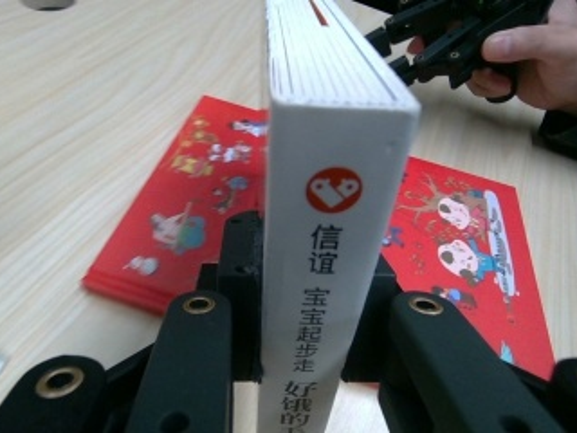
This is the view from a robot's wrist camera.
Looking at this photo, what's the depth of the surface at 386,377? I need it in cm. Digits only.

7.8

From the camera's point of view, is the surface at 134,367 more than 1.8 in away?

yes

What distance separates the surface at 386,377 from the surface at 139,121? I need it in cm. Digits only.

26.4

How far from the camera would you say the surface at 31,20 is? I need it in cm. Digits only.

33.9

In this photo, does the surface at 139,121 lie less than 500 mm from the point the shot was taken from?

yes

